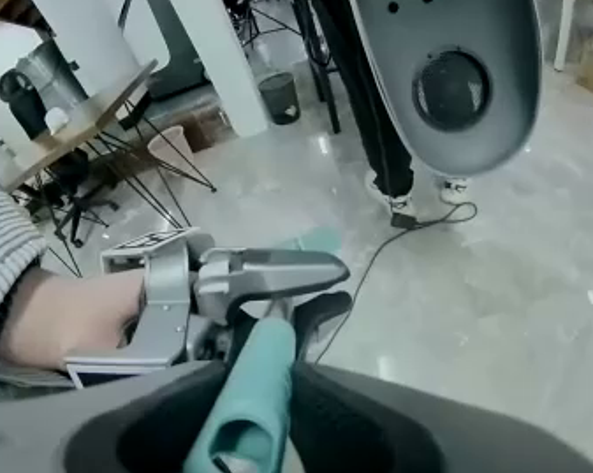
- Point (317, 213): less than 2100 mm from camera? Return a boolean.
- True
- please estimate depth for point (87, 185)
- 181.2 cm from the camera.
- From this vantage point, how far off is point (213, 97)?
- 157.1 cm or so.
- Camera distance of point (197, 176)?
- 155.8 cm from the camera.
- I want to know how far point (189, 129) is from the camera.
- It's 162.8 cm away.
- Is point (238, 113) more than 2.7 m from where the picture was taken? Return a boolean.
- False
